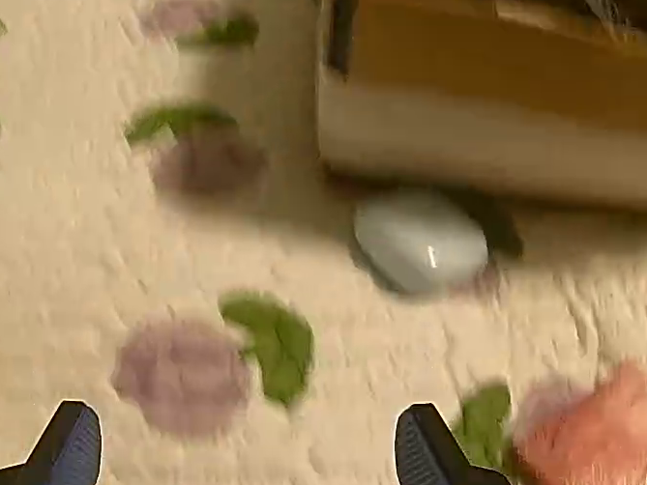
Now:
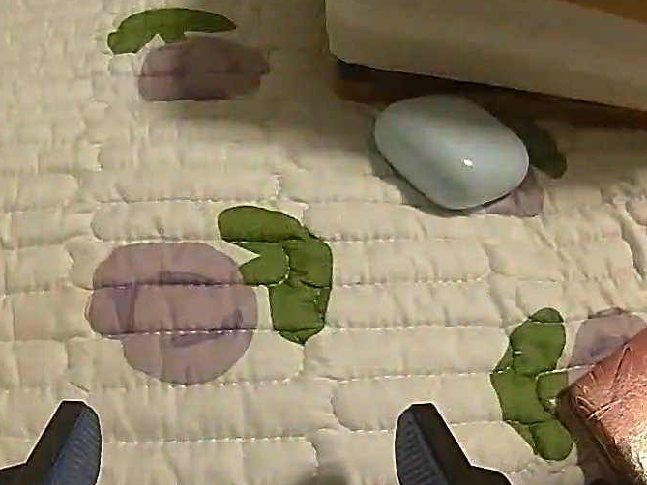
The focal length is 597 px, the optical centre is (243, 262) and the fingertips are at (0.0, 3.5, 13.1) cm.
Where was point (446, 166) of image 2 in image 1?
[414, 259]
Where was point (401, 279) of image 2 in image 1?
[370, 355]
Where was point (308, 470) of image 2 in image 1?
out of view
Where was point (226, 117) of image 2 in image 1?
[228, 210]
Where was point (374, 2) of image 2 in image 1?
[358, 116]
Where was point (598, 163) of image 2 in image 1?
[553, 245]
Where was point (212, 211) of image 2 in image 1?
[214, 295]
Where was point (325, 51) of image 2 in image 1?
[315, 152]
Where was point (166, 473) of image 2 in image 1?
out of view
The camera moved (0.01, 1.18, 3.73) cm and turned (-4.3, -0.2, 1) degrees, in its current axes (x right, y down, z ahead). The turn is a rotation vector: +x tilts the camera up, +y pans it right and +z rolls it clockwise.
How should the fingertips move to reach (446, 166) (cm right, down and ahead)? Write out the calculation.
Same point in image 1: (414, 259)
Lens distortion: too large to triangulate
Estimated depth: about 18.4 cm
Right of the camera: about 6.6 cm
Down from the camera: about -3.1 cm
From the fingertips = (right, down, depth) - fingertips = (6.6, -3.1, 18.4) - (0.0, 3.5, 13.1) = (6.6, -6.6, 5.3) cm
Between the fingers? no
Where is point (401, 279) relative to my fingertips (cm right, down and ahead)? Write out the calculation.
Same point in image 1: (370, 355)
Lens distortion: too large to triangulate
Estimated depth: about 17.6 cm
Right of the camera = (x - centre x) * depth / focal length = (401 - 243) * 17.6 / 597 = 4.7 cm
Down from the camera = (y - centre y) * depth / focal length = (279 - 262) * 17.6 / 597 = 0.5 cm
From the fingertips = (right, down, depth) - fingertips = (4.7, 0.5, 17.6) - (0.0, 3.5, 13.1) = (4.7, -3.0, 4.5) cm
Between the fingers? no
